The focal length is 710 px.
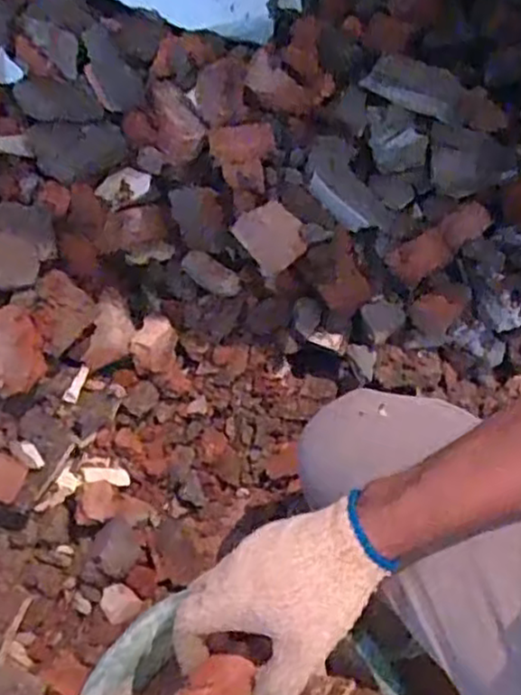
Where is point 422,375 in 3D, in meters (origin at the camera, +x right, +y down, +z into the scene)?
(0.184, 0.032, 0.783)

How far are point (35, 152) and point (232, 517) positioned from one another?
1.460ft

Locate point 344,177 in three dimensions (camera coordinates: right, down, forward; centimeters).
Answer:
(9.5, -19.0, 78.2)

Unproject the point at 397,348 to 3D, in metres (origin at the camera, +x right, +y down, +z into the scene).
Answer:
(0.154, 0.002, 0.776)

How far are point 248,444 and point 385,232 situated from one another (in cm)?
29.1

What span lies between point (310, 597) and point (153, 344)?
1.263 ft

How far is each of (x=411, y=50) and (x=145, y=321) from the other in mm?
427

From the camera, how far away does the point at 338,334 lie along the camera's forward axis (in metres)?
0.781

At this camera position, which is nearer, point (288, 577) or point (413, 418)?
point (288, 577)

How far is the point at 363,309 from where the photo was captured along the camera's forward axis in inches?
31.04

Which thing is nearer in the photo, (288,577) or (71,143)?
(288,577)

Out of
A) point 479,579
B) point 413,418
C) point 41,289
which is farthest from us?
point 41,289

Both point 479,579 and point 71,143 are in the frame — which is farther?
point 71,143

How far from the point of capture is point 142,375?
802mm

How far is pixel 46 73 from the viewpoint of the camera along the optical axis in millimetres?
752

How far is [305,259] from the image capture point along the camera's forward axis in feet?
2.543

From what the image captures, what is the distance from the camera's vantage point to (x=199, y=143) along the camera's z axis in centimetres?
76.6

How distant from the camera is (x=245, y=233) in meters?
0.752

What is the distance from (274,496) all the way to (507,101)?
52.6cm

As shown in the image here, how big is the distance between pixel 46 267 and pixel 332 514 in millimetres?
408

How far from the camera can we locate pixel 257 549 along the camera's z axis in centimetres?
49.6

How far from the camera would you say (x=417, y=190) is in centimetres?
78.5

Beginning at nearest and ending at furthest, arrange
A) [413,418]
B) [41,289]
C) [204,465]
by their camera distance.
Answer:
1. [413,418]
2. [41,289]
3. [204,465]
